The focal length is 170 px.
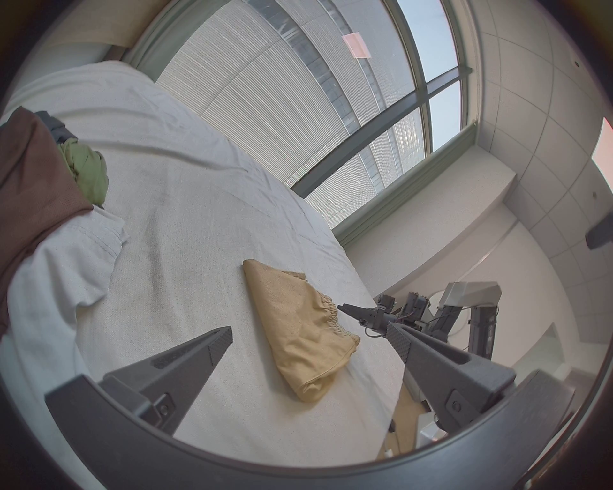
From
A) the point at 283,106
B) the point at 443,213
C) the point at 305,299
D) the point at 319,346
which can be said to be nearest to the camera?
the point at 319,346

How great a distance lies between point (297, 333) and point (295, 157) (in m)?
1.350

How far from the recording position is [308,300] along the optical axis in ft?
1.248

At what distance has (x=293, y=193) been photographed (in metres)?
1.237

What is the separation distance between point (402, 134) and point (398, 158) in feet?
0.917

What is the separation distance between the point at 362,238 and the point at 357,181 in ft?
2.661

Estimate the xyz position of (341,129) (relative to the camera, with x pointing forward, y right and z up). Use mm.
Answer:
(1226, 298, 992)

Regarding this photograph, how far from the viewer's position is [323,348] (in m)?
0.280

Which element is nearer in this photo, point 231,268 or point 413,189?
point 231,268

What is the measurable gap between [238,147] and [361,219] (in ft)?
5.003

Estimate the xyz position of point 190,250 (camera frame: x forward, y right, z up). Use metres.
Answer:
(0.238, -0.190, -0.008)

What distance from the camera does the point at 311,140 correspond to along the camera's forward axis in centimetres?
121.6

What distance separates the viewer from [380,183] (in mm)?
1747

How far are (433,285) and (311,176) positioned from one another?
2.304 m

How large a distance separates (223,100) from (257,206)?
83.5 centimetres

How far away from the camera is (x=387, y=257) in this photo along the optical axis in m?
1.937

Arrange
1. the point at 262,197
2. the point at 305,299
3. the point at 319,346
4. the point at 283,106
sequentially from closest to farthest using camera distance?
the point at 319,346 < the point at 305,299 < the point at 262,197 < the point at 283,106

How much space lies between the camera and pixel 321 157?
1.373 metres

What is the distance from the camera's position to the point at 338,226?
6.421ft

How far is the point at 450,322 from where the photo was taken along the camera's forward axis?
28.6cm

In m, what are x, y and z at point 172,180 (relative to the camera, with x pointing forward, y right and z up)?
(0.282, -0.286, 0.141)

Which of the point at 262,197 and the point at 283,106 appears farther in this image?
the point at 283,106

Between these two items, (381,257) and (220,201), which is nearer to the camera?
(220,201)
